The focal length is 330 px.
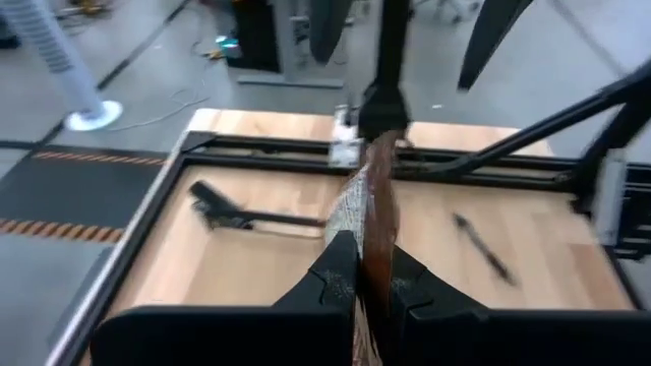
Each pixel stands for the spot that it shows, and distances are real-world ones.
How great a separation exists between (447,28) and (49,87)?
10.438ft

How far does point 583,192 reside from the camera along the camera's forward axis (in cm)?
59.0

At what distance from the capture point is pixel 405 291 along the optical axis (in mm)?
65

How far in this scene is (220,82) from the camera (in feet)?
7.81

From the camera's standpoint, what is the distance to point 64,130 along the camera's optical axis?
202.5 centimetres

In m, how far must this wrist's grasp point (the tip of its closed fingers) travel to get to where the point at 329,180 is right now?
0.50

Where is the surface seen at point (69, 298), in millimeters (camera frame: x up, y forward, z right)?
(-446, 1290, -1022)

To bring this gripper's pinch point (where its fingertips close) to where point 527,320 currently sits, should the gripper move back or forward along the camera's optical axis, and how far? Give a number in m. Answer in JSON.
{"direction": "back", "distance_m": 0.076}

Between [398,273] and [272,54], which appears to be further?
[272,54]

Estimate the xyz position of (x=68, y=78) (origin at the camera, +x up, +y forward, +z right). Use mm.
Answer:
(611, 1857, -1478)

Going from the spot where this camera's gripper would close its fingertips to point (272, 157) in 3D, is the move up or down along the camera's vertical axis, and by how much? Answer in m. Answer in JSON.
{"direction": "up", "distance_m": 0.075}

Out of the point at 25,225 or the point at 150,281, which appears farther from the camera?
the point at 25,225

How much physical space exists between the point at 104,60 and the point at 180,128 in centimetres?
126.5

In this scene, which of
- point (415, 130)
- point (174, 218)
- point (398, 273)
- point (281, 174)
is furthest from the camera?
point (415, 130)

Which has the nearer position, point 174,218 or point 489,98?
point 174,218

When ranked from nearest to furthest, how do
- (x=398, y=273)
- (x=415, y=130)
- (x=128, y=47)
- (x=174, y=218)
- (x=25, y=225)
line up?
1. (x=398, y=273)
2. (x=174, y=218)
3. (x=415, y=130)
4. (x=25, y=225)
5. (x=128, y=47)

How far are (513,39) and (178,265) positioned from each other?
3.16 metres

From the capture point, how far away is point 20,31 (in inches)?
63.33

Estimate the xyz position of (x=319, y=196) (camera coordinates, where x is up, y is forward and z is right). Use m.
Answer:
(-0.019, 0.586, -0.014)

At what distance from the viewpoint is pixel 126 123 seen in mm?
2070

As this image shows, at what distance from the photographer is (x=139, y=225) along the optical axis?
1.762ft

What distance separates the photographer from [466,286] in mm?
490

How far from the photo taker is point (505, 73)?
7.780 ft

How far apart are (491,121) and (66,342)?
216.6 cm

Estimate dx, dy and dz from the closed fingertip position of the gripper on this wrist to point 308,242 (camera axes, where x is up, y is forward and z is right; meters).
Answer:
(-0.071, 0.415, -0.041)

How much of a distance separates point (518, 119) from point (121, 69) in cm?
286.3

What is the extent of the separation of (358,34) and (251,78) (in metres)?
1.10
